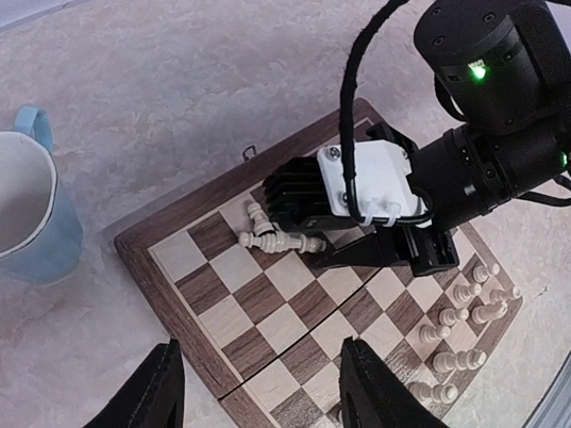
To bring the tool in line with the pale blue cup at x=5, y=209, nudge it left.
Counting only the direction the gripper points, the pale blue cup at x=5, y=209 is ahead of the jaw tips by 14.5 cm.
The forward offset of the pawn at x=464, y=294 from the gripper's fingertips along the gripper's pointing direction is 15.2 cm.
Measured left/right from the fingertips, the pawn at x=464, y=294 sits 18.8 cm right.
